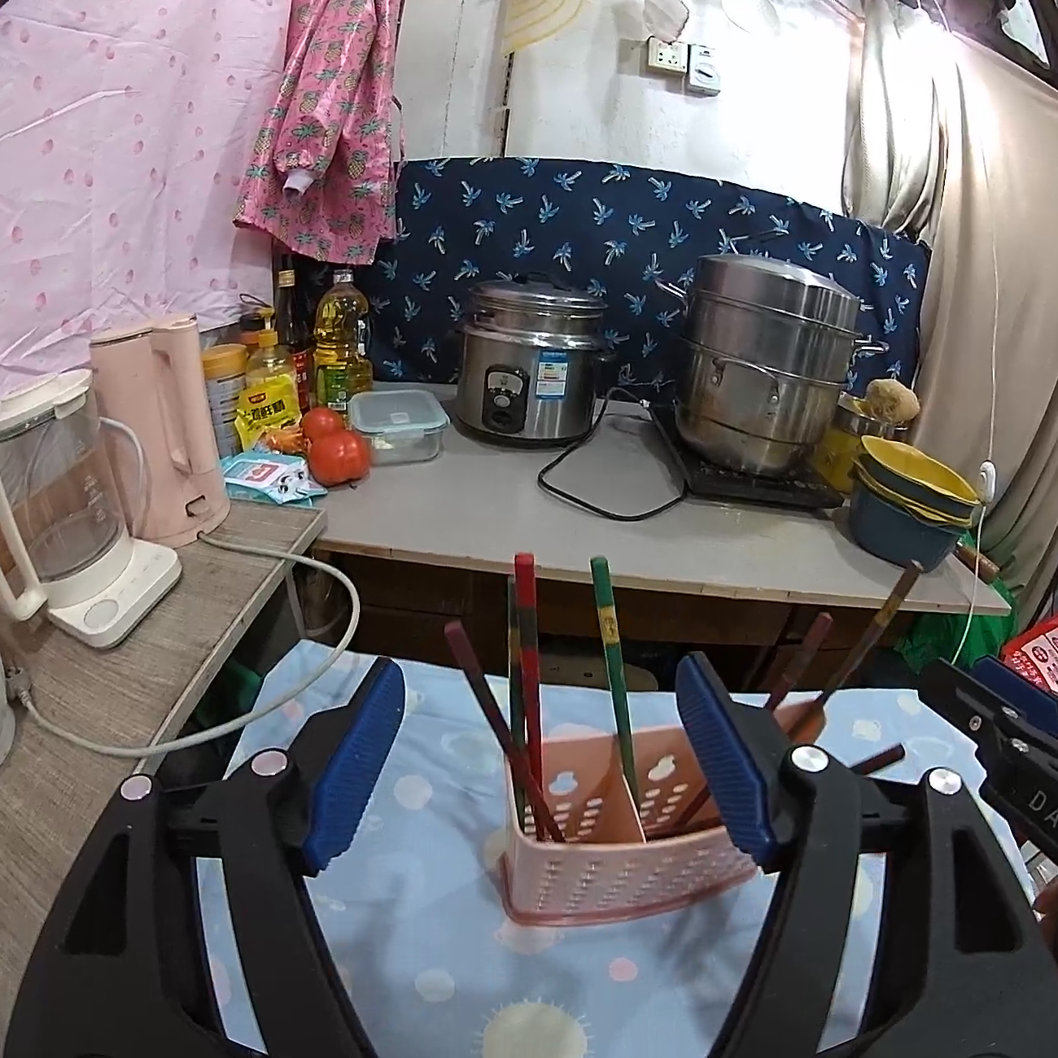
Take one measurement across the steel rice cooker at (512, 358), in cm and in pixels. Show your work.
Actual span ≈ 23.1 cm
Edges: (461, 354), (601, 367)
Span in pixels = sqrt((601 - 461)^2 + (367 - 354)^2) = 141 px
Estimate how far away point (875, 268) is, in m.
0.790
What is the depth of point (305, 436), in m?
0.696
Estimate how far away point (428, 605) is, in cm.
73.7
